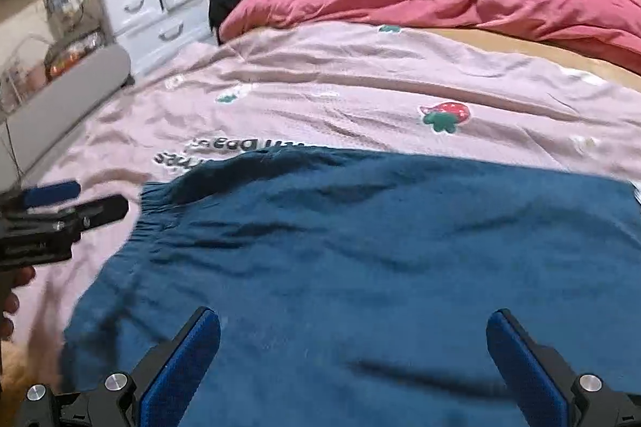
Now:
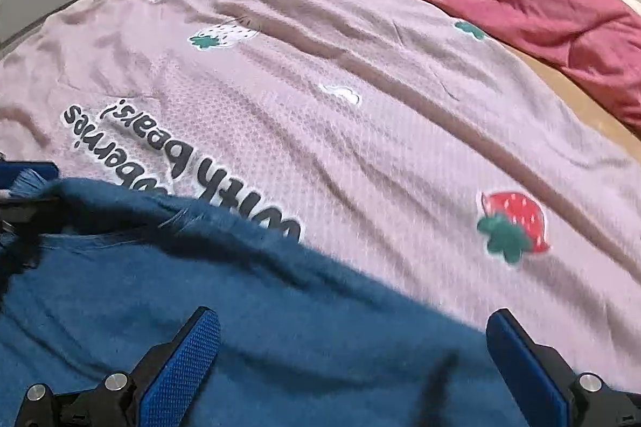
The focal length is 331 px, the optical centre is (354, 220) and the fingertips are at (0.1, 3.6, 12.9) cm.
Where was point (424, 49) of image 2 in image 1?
[365, 53]
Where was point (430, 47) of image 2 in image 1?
[368, 50]
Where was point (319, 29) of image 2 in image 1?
[296, 67]
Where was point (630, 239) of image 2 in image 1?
[541, 99]
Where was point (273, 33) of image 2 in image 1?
[269, 79]
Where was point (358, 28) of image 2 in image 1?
[320, 57]
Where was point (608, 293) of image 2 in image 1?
[528, 127]
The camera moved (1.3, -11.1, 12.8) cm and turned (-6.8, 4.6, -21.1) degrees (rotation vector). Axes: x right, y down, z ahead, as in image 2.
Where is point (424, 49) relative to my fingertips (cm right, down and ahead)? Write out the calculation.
In image 1: (365, 53)
Lens distortion: too large to triangulate
Depth ≈ 27.1 cm
Right of the camera ≈ 6.5 cm
Down from the camera ≈ -15.8 cm
From the fingertips = (right, down, depth) - fingertips = (6.5, -15.8, 27.1) - (0.1, 3.6, 12.9) = (6.4, -19.4, 14.2) cm
Between the fingers? no
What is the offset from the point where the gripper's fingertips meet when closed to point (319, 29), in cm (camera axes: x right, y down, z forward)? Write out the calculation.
In image 1: (296, 67)
Lens distortion: large, but it has little effect on this depth
Without the rotation = (296, 67) rotated by (6.8, -4.6, 21.1) degrees = (336, -2)
Disparity in y = -2 - 29 = -31 px
Pixels from centre = -2 - 220 = -222 px
Depth = (focal length × move down - pixels from centre × move ahead) / disparity = (331 × (-11.1) - (-222) × 12.8) / (-31) = (-3674.1 - (-2841.6)) / (-31) = -832.5 / (-31) = 26.9 cm
Right of the camera ≈ -3.3 cm
Down from the camera ≈ -17.8 cm
From the fingertips = (right, down, depth) - fingertips = (-3.3, -17.8, 26.9) - (0.1, 3.6, 12.9) = (-3.4, -21.4, 14.0) cm
Between the fingers? no
